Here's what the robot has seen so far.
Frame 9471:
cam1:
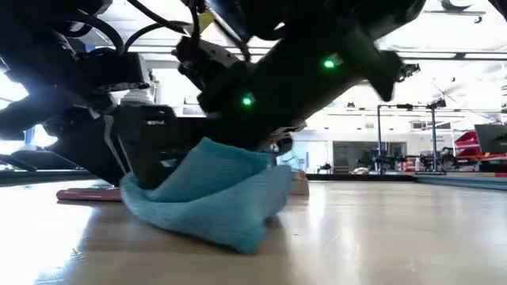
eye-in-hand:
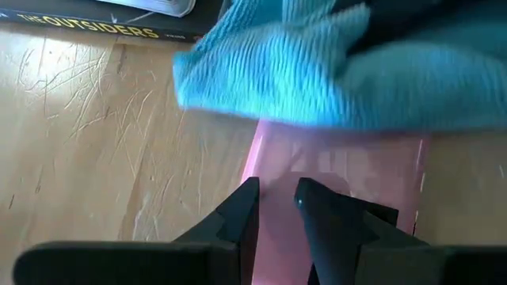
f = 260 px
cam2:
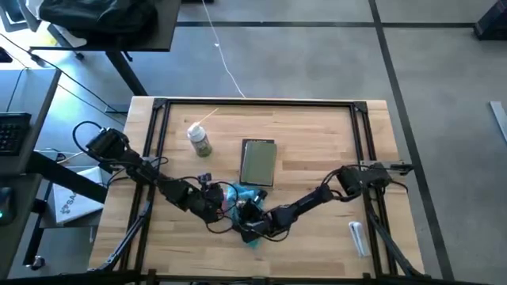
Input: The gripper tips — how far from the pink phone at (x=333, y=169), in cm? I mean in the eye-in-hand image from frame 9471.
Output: 2.4 cm away.
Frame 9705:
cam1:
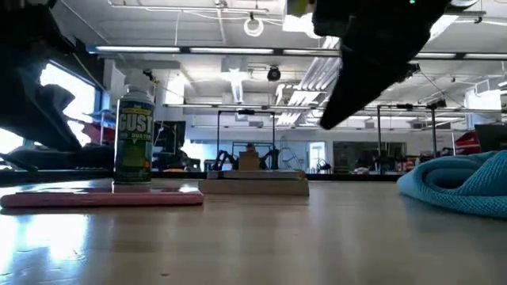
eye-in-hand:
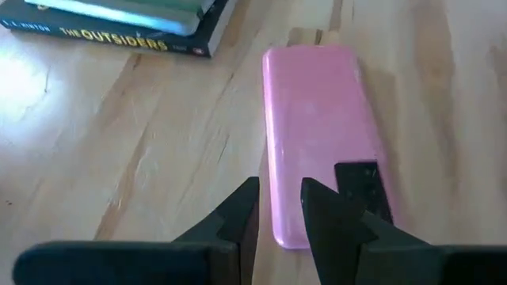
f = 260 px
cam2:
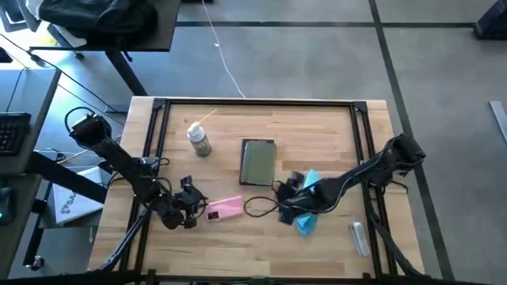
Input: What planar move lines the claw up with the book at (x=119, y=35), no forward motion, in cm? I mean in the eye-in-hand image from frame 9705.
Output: About 12.8 cm left and 6.8 cm up.
